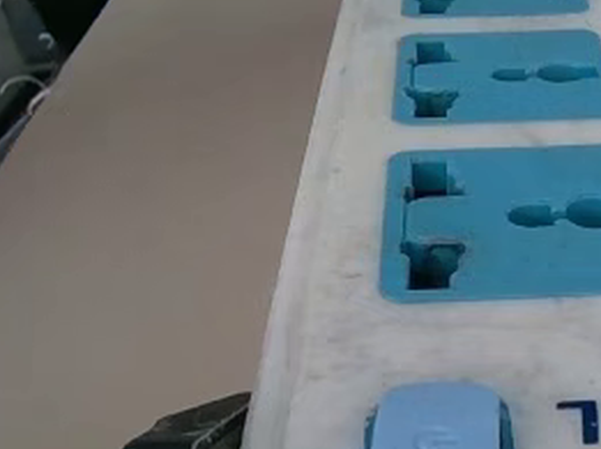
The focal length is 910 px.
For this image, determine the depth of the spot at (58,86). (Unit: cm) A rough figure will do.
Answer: 26 centimeters.
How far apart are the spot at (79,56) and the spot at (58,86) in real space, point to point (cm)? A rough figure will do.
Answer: 2 centimeters.
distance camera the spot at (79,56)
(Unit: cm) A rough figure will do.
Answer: 28 centimeters.
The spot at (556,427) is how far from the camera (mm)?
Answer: 73 millimeters.
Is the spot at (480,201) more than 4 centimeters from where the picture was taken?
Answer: Yes.
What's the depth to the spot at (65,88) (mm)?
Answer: 258 millimeters.
